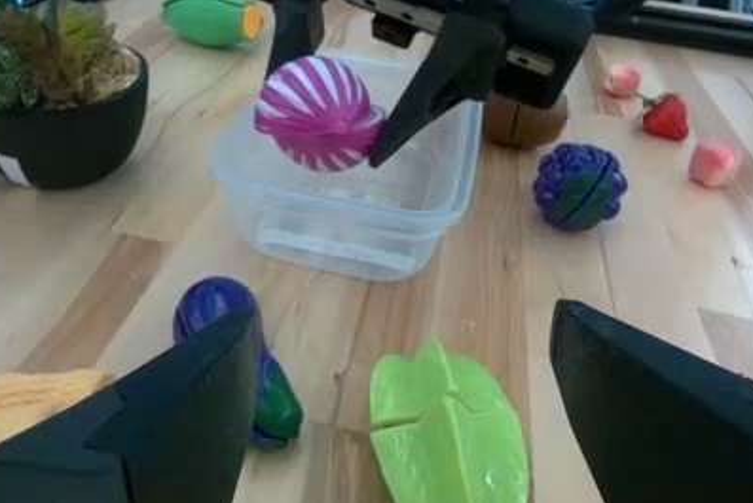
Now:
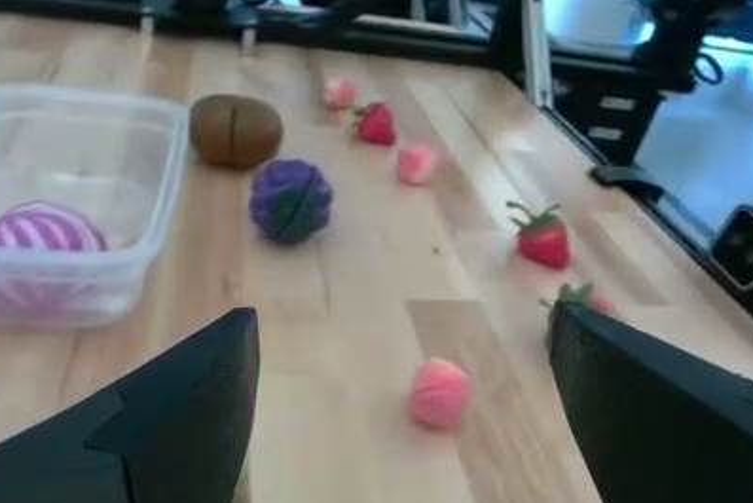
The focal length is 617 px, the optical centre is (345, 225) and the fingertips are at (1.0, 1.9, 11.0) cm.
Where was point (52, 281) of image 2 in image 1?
[353, 233]
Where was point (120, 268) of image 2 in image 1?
[415, 229]
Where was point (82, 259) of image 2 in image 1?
[381, 215]
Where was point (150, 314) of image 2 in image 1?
[434, 278]
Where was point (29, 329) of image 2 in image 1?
[328, 273]
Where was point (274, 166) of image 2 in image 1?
[564, 149]
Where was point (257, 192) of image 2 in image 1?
[543, 174]
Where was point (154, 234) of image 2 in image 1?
[457, 201]
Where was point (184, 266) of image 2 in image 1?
[465, 237]
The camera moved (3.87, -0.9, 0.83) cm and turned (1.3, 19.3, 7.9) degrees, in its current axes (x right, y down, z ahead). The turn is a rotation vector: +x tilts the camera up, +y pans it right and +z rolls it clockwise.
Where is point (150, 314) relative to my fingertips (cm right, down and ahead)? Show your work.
Same point in image 1: (434, 278)
Lens distortion: small
Without the rotation = (434, 278) rotated by (-1.3, -19.3, -7.9) degrees = (232, 294)
Disparity in x = 232 - 150 = 82 px
Pixels from centre = 232 - 345 = -113 px
Depth = (focal length · move right - pixels from centre · move ahead) / disparity = (617 · 3.87 - (-113) · 0.83) / 82 = (2387.79 - (-93.79)) / 82 = 2481.58 / 82 = 30.3 cm
Right of the camera = (x - centre x) · depth / focal length = (150 - 345) · 30.3 / 617 = -9.6 cm
Down from the camera = (y - centre y) · depth / focal length = (314 - 225) · 30.3 / 617 = 4.4 cm
Offset = (right, down, depth) - fingertips = (-9.6, 4.4, 30.3) - (1.0, 1.9, 11.0) = (-10.6, 2.5, 19.3) cm
Is that point where the fingertips would close? no
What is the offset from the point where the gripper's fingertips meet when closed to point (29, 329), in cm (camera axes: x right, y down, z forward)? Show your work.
Same point in image 1: (328, 273)
Lens distortion: small
Without the rotation = (328, 273) rotated by (-1.3, -19.3, -7.9) degrees = (119, 308)
Disparity in x = 119 - 29 = 90 px
Pixels from centre = 119 - 345 = -226 px
Depth = (focal length · move right - pixels from centre · move ahead) / disparity = (617 · 3.87 - (-226) · 0.83) / 90 = (2387.79 - (-187.58)) / 90 = 2575.37 / 90 = 28.6 cm
Right of the camera = (x - centre x) · depth / focal length = (29 - 345) · 28.6 / 617 = -14.6 cm
Down from the camera = (y - centre y) · depth / focal length = (329 - 225) · 28.6 / 617 = 4.8 cm
Offset = (right, down, depth) - fingertips = (-14.6, 4.8, 28.6) - (1.0, 1.9, 11.0) = (-15.6, 2.9, 17.6) cm
Is that point where the fingertips would close? no
